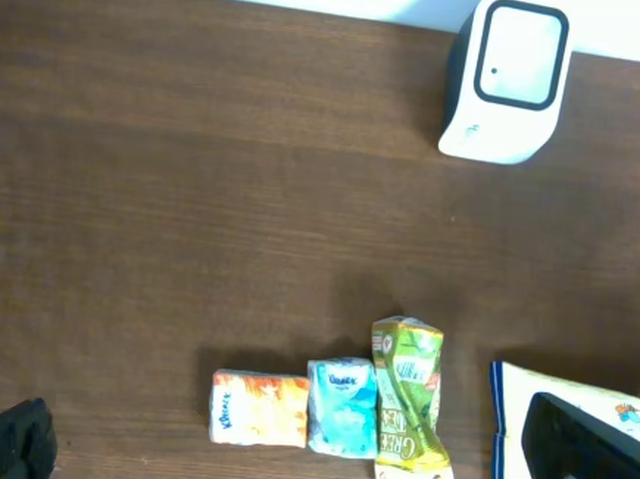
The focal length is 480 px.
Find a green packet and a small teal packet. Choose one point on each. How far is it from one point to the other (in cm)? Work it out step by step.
Green packet: at (414, 465), depth ≈ 34.8 cm
Small teal packet: at (342, 401), depth ≈ 36.7 cm
Difference across the image ≈ 6.5 cm
Depth difference = 36.7 - 34.8 = 1.9 cm
Total distance = sqrt(difference across the image^2 + depth difference^2) = sqrt(6.5^2 + 1.9^2) = 6.8 cm
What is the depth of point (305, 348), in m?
0.406
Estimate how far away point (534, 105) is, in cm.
40.6
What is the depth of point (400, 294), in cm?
42.6
